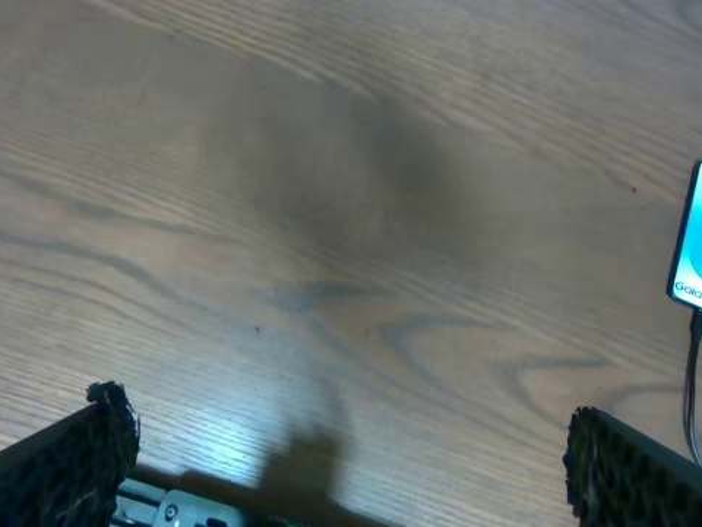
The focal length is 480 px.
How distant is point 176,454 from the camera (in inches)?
15.28

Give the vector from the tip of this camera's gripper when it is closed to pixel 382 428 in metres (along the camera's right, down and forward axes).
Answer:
(0.028, 0.107, 0.311)

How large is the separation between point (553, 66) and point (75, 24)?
492 millimetres

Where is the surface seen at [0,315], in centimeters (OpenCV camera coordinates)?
(-29.6, 4.4, 39.8)

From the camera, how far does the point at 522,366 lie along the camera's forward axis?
0.429 m

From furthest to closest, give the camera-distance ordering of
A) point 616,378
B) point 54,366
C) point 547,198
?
point 547,198
point 616,378
point 54,366

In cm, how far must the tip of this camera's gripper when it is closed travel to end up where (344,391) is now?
32.4

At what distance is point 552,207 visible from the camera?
0.468 metres

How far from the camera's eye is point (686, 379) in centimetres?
44.1

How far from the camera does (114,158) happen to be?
43.7 centimetres

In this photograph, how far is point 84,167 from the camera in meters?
0.433

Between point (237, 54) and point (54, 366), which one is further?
point (237, 54)

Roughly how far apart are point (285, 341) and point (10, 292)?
239 millimetres

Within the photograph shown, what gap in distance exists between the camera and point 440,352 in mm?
425

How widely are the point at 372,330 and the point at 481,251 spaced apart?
12.9 cm

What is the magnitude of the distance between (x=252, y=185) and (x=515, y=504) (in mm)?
365

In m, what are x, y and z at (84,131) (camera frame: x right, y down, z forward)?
(-0.249, -0.123, 0.440)

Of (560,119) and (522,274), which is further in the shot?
(560,119)

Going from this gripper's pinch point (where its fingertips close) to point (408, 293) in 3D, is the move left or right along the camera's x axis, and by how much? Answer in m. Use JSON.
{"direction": "right", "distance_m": 0.054}

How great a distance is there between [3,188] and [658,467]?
510mm

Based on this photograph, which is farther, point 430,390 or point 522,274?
point 522,274

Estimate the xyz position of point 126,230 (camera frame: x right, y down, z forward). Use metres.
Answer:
(-0.200, -0.029, 0.423)

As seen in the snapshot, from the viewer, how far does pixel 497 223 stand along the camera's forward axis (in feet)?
1.505

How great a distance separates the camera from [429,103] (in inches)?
18.95

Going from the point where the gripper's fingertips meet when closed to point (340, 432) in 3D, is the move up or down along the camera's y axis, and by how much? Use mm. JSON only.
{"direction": "down", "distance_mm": 110}

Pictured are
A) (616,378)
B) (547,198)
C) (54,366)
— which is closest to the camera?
(54,366)

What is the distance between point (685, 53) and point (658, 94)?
0.224 feet
